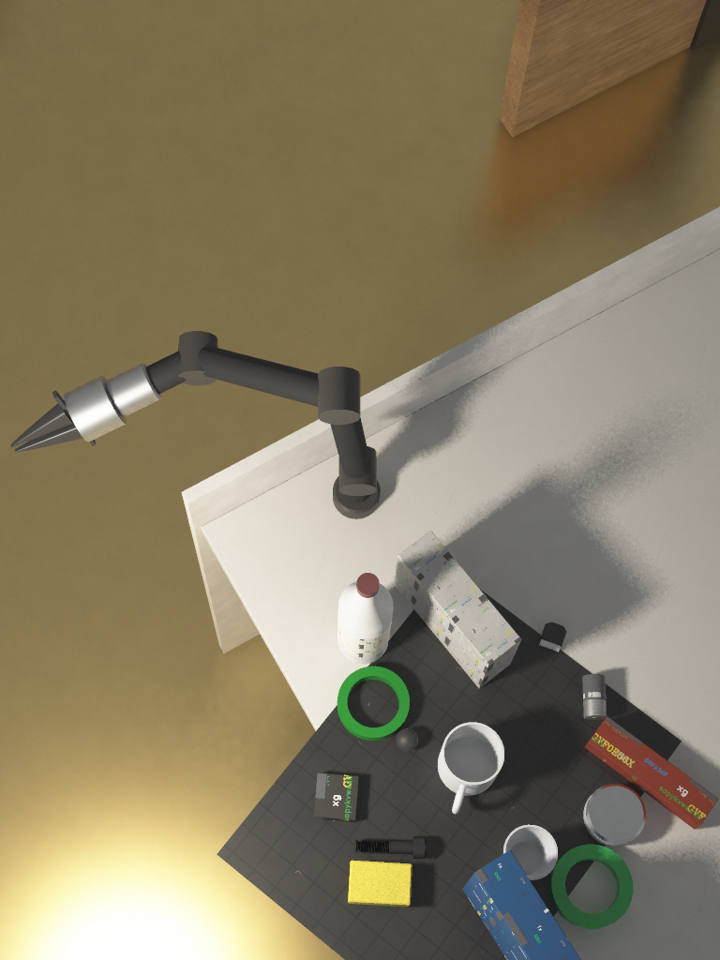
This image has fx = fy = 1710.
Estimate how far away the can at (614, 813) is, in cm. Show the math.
Physical span ≈ 8.7 cm
Edge pixels: (592, 836), (636, 793)
Apparent span = √((636 − 592)² + (836 − 793)²) = 62 px
Depth = focal length × physical span ÷ apparent span = 1710 × 8.7 ÷ 62 = 240.0 cm
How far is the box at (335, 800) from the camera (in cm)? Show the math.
Physical span ≈ 6.3 cm
Edge pixels: (334, 819), (338, 774)
Apparent span = √((338 − 334)² + (819 − 774)²) = 45 px
Depth = focal length × physical span ÷ apparent span = 1710 × 6.3 ÷ 45 = 239.4 cm
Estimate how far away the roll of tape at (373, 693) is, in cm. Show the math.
Physical span ≈ 10.6 cm
Edge pixels: (373, 667), (373, 740)
Apparent span = 740 − 667 = 73 px
Depth = focal length × physical span ÷ apparent span = 1710 × 10.6 ÷ 73 = 248.3 cm
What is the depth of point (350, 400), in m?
2.177
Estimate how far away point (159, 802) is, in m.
3.238
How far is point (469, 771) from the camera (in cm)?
245.6
